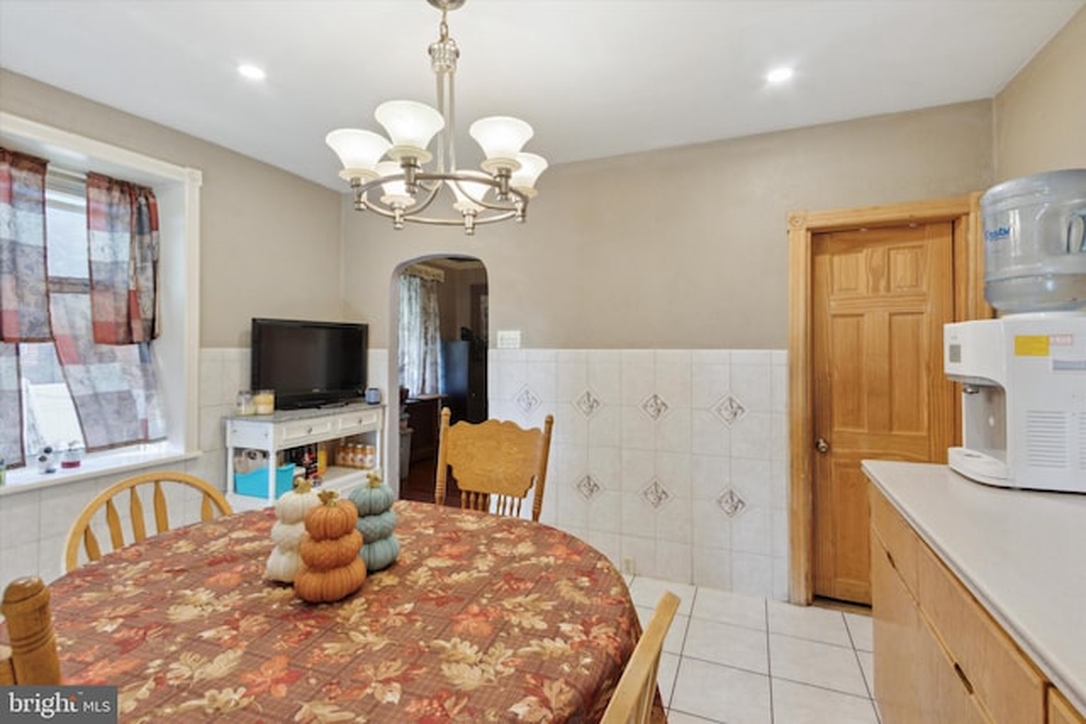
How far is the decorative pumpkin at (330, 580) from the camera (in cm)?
107.4
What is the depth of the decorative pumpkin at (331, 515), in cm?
107.1
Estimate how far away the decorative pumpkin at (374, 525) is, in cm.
123.0
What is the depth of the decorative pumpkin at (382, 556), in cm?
123.1
